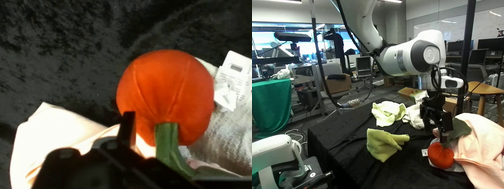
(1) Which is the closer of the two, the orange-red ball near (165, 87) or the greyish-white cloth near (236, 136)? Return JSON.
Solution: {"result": "orange-red ball"}
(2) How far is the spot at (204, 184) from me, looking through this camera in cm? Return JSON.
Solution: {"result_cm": 9.2}
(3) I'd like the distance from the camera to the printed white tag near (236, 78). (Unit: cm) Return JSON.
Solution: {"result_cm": 22.5}
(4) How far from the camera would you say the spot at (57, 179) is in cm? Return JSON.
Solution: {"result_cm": 9.7}
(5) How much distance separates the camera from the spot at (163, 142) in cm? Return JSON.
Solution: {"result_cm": 16.7}
